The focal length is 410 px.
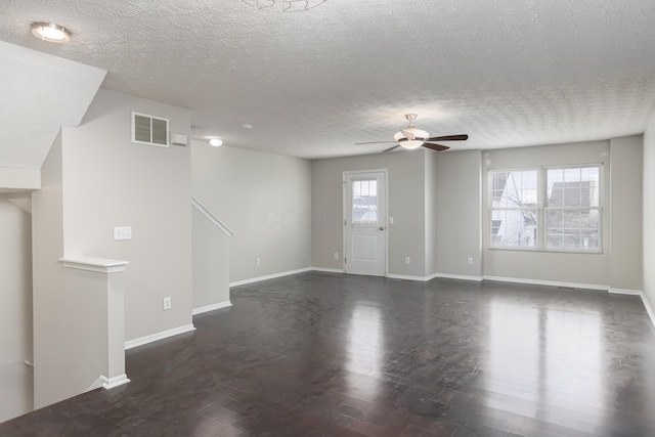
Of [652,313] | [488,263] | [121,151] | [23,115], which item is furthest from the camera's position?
[488,263]

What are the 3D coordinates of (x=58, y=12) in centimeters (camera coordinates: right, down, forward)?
(-153, -117, 233)

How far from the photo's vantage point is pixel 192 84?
3.65 metres

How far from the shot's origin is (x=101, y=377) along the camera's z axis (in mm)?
3160

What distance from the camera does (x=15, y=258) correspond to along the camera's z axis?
164 inches

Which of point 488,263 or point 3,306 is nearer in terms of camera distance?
point 3,306

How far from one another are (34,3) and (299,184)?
257 inches

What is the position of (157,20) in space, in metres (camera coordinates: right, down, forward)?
(-1.02, -1.18, 2.45)

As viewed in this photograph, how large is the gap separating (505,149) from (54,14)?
276 inches

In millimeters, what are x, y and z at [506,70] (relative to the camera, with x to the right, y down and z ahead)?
(1434, -1192, 3295)

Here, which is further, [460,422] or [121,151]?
[121,151]

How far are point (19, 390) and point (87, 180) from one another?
2425mm

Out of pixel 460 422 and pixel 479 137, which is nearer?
pixel 460 422

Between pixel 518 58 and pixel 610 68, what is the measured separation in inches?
32.3

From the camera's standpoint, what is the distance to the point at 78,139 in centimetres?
361

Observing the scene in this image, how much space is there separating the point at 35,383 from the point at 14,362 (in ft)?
1.55

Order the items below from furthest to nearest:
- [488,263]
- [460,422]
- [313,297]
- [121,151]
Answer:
[488,263]
[313,297]
[121,151]
[460,422]

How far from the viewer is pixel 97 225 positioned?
147 inches

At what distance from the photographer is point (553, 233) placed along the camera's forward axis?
23.5ft

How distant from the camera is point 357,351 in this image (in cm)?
386

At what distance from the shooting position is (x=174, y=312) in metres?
4.39

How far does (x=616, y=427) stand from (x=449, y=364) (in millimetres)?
1253

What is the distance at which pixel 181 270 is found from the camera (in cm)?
448
